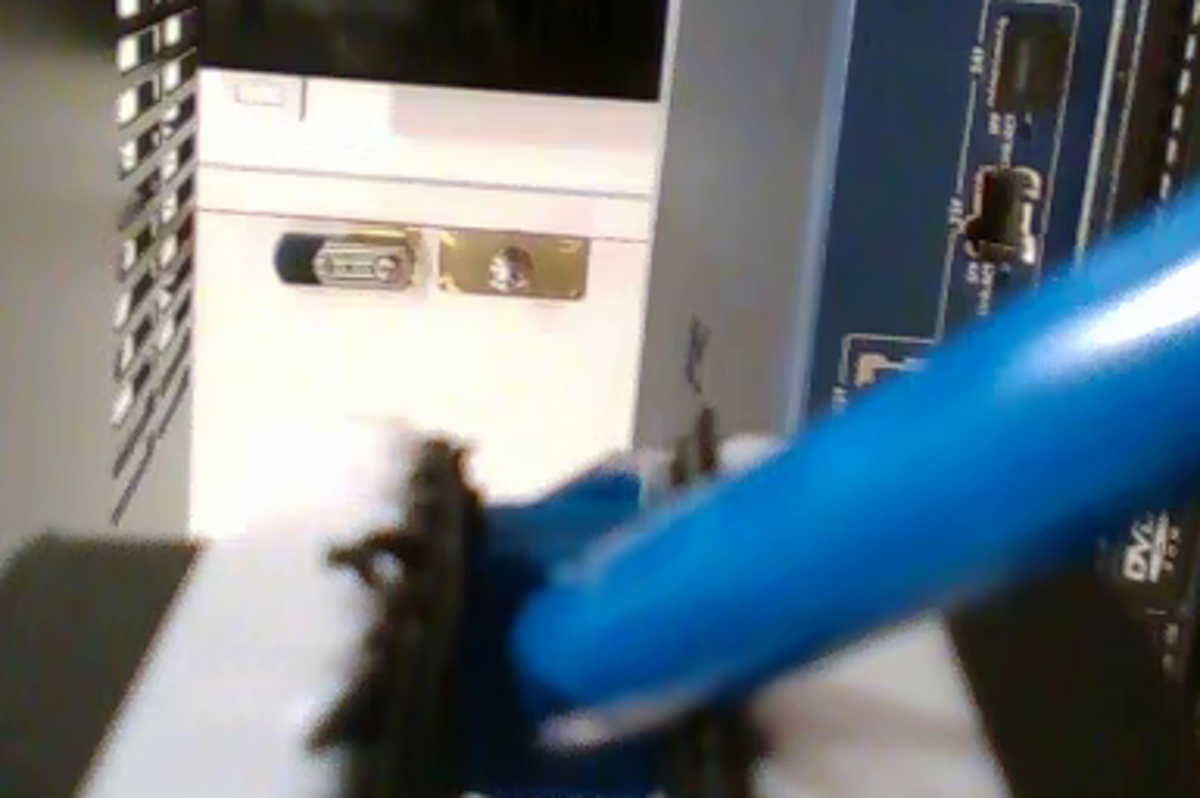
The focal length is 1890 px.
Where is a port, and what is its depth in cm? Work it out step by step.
Location: (1002, 235)
Endpoints: (998, 263), (1008, 167)
Apparent size = sqrt((1008 - 998)^2 + (263 - 167)^2) = 97 px
True size: about 1.6 cm
Depth = focal length * true size / apparent size = 1890 * 1.6 / 97 = 31.2 cm
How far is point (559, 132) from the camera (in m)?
2.801
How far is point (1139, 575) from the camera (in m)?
0.331
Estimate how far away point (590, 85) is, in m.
2.662
